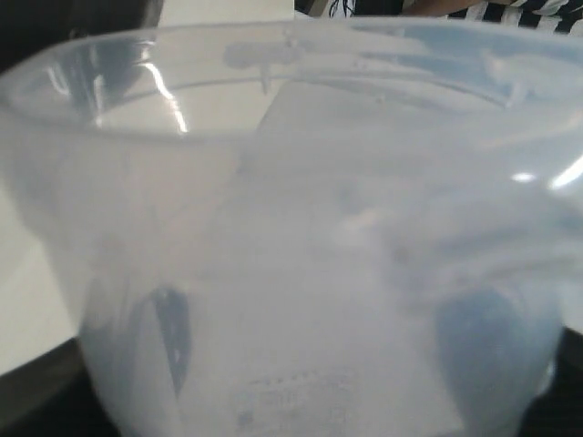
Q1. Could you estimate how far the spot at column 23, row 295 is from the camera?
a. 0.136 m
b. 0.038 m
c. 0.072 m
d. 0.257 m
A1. d. 0.257 m

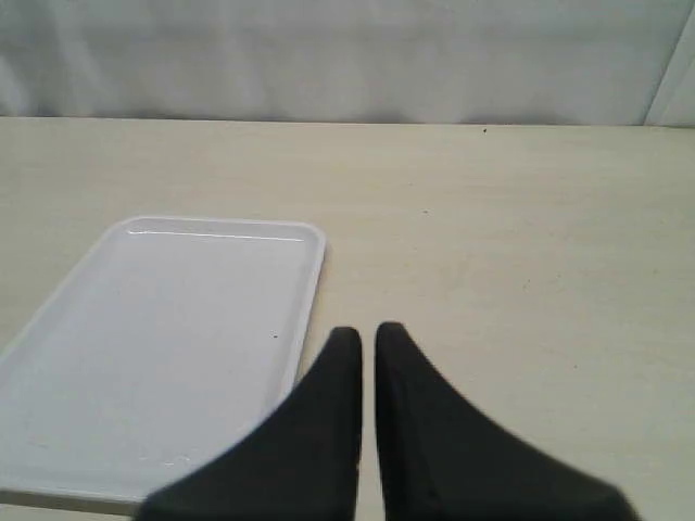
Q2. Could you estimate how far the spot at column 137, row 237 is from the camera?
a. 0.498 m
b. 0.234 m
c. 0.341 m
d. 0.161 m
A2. a. 0.498 m

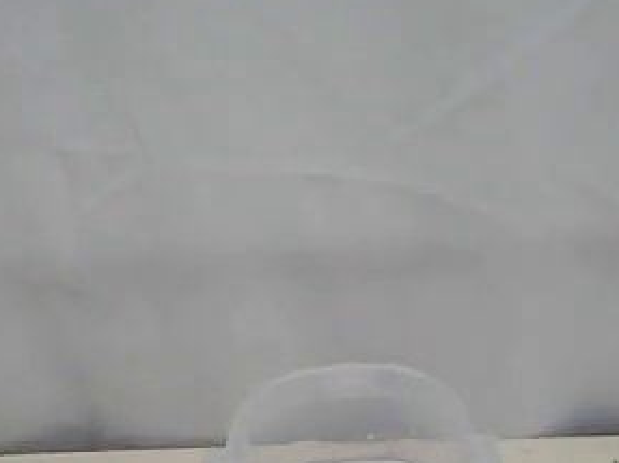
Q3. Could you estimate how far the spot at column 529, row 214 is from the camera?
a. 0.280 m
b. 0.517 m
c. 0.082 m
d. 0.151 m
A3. b. 0.517 m

